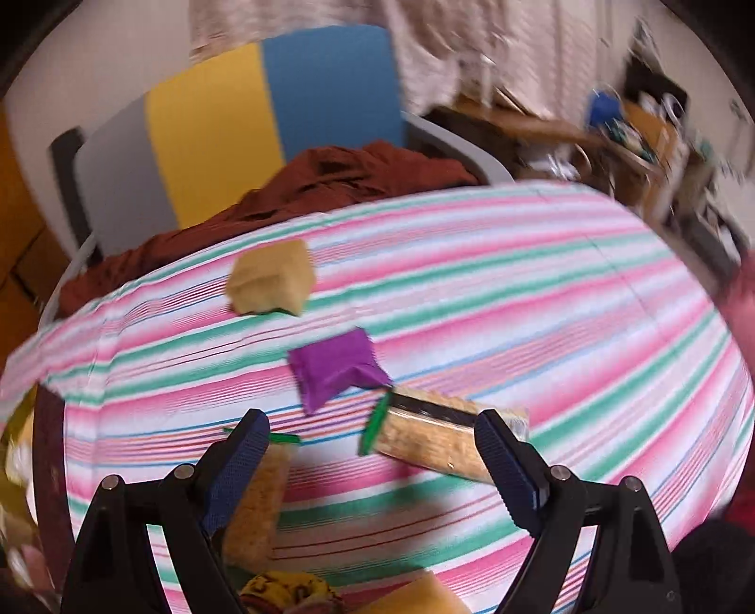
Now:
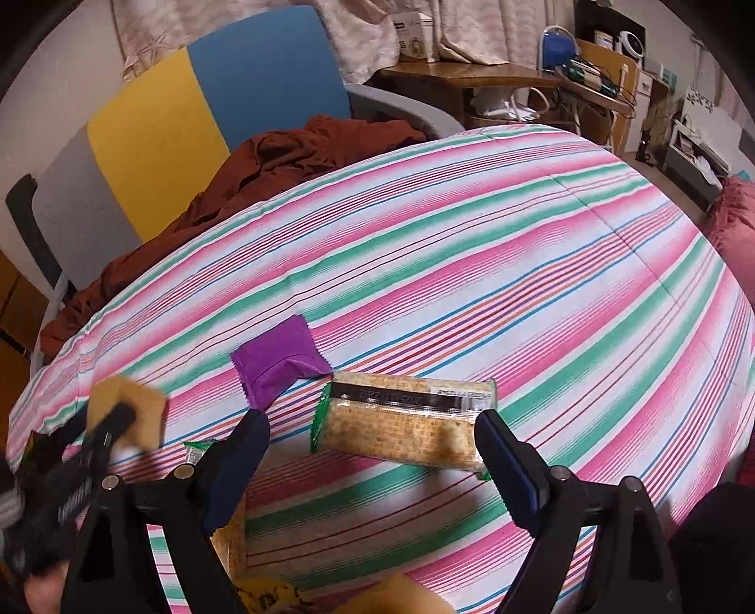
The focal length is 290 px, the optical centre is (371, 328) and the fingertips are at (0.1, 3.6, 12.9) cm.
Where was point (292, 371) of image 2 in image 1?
[351, 378]
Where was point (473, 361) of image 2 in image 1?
[512, 392]
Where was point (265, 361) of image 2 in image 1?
[328, 364]
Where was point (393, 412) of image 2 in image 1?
[445, 426]
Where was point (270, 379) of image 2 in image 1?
[331, 382]
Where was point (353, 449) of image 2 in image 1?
[404, 456]
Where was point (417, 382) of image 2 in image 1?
[468, 403]
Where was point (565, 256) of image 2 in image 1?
[594, 312]
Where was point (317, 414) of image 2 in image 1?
[371, 420]
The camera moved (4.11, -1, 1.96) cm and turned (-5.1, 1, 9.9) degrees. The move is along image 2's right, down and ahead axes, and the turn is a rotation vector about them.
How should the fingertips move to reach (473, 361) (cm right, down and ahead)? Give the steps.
Same point in image 1: (512, 392)
Lens distortion: too large to triangulate
Estimated depth ≈ 18.6 cm
Right of the camera ≈ 6.8 cm
Down from the camera ≈ 2.2 cm
From the fingertips = (right, down, depth) − fingertips = (6.8, 2.2, 18.6) − (0.1, 3.6, 12.9) = (6.7, -1.4, 5.7) cm
Between the fingers? no
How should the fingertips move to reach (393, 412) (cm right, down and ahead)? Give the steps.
Same point in image 1: (445, 426)
Lens distortion: too large to triangulate
Estimated depth ≈ 15.9 cm
Right of the camera = (x − centre x) × depth / focal length = (393 − 371) × 15.9 / 290 = 1.2 cm
Down from the camera = (y − centre y) × depth / focal length = (412 − 328) × 15.9 / 290 = 4.6 cm
From the fingertips = (right, down, depth) − fingertips = (1.2, 4.6, 15.9) − (0.1, 3.6, 12.9) = (1.1, 1.0, 3.0) cm
Between the fingers? no
